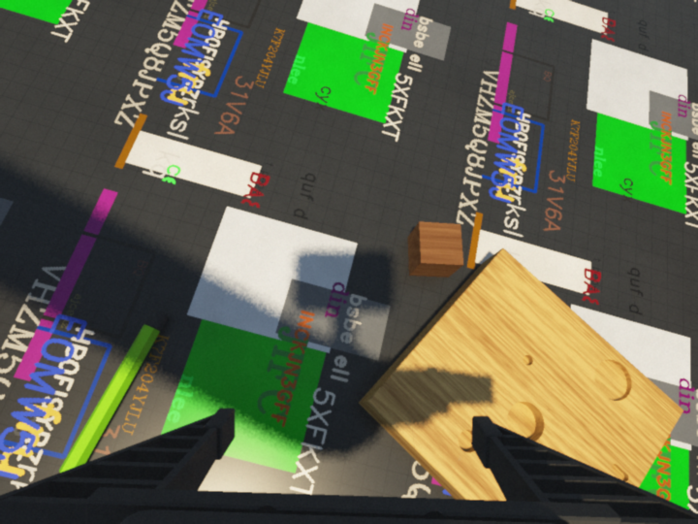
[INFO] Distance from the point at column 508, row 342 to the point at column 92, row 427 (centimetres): 24
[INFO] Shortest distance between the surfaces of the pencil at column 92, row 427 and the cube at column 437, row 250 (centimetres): 16
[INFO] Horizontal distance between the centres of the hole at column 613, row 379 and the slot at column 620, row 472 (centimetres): 5
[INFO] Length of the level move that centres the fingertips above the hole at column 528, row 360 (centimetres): 13
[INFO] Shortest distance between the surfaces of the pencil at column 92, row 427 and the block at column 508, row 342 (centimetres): 13
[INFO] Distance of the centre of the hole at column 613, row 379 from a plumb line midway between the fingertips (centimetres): 18
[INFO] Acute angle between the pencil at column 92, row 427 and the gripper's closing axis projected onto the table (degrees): 69
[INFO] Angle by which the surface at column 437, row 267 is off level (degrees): 88
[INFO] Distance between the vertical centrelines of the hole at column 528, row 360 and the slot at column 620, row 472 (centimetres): 8
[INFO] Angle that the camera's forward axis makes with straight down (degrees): 20
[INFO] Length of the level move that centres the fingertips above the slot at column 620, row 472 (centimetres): 17
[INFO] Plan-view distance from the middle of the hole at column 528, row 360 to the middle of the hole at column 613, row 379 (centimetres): 6
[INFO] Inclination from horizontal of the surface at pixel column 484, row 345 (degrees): 0
